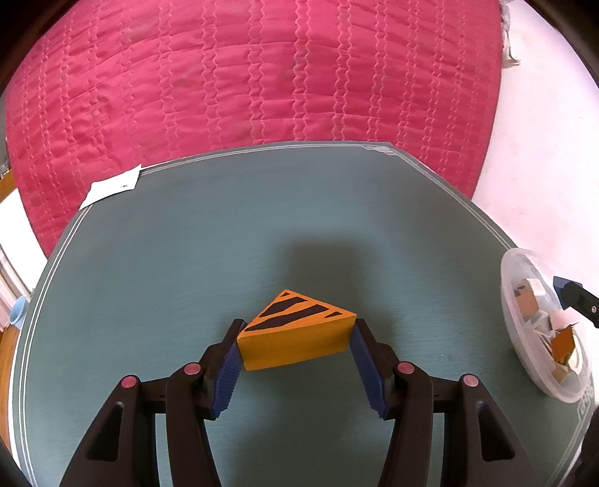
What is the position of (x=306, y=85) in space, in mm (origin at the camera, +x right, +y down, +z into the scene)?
(12, -406, 417)

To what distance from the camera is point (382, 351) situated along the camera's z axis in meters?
0.090

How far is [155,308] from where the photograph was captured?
0.182 m

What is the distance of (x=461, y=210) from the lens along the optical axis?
0.333 metres

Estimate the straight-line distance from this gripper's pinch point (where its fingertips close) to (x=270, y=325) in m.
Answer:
0.029

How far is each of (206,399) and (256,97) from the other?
0.545m

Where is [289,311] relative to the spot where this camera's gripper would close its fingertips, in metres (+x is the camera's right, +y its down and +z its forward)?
(-0.006, -0.011, -0.019)

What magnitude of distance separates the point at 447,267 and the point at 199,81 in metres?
0.570

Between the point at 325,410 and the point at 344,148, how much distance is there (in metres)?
0.510

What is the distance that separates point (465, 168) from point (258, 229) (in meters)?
0.841

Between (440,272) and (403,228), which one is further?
(403,228)

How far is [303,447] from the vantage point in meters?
0.116

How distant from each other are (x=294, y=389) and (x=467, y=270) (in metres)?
0.243

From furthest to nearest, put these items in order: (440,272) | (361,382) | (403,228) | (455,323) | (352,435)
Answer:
(403,228) > (440,272) > (455,323) > (361,382) > (352,435)

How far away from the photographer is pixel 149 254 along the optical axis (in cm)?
23.0

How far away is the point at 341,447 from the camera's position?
4.55 inches

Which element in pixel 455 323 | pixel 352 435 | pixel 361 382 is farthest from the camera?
pixel 455 323

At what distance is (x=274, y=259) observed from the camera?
233 millimetres

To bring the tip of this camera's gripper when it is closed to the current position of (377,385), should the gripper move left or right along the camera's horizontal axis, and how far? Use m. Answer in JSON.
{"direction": "right", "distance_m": 0.028}

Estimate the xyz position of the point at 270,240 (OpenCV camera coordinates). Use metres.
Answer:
(-0.034, -0.024, 0.253)

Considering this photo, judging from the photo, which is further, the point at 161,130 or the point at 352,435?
the point at 161,130

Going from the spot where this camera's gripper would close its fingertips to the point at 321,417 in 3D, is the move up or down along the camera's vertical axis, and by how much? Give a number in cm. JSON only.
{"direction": "down", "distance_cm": 7.1}

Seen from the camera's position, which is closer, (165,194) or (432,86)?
(165,194)

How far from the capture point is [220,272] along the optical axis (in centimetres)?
21.8

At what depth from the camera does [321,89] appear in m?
0.429

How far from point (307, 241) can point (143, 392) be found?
0.705 feet

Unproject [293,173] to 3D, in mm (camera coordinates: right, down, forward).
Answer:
(-12, -151, 372)
